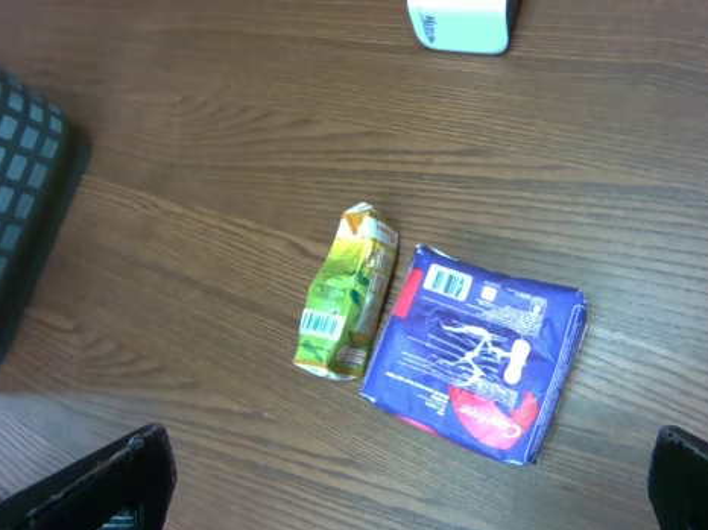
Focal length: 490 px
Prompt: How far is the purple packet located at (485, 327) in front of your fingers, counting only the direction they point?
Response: 21.5 centimetres

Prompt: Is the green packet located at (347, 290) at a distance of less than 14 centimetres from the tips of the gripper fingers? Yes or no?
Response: no

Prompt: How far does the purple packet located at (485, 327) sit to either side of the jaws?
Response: right 5.0 centimetres

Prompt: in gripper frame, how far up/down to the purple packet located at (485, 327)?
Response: down 10.1 centimetres

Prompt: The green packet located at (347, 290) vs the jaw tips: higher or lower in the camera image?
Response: higher

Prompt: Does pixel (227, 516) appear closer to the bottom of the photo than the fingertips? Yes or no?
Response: yes

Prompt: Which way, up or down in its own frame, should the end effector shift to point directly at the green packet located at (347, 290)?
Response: down

